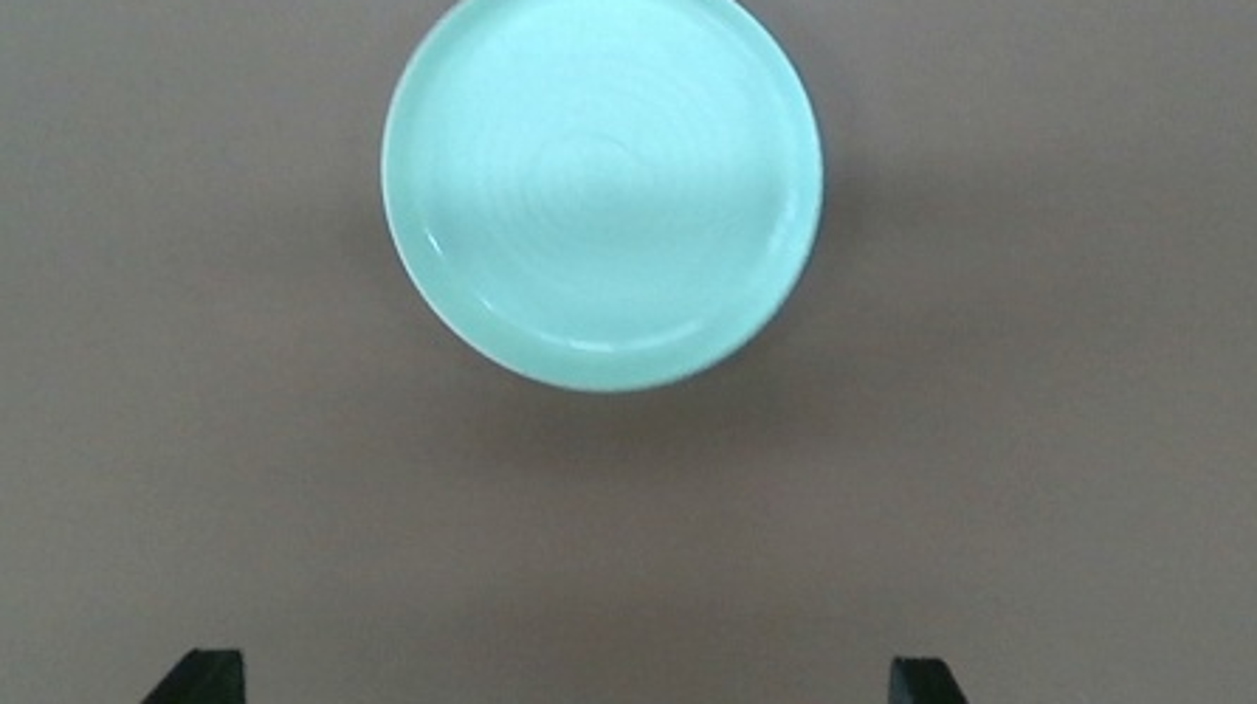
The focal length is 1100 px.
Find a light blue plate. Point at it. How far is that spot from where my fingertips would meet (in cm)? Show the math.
Where the fingertips would meet: at (571, 681), depth ≈ 16.4 cm
Light blue plate: at (604, 173), depth ≈ 47.4 cm
Ahead = object depth - fingertip depth = 47.4 - 16.4 = 31.0 cm
Right of the fingertips ≈ -0.5 cm
Down from the fingertips ≈ -10.4 cm
Total distance = √(ahead² + right² + down²) = √(31.0² + (-0.5)² + (-10.4)²) = 32.7 cm
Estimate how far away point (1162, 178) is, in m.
0.469
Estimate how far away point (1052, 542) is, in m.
0.511
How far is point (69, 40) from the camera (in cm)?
46.8
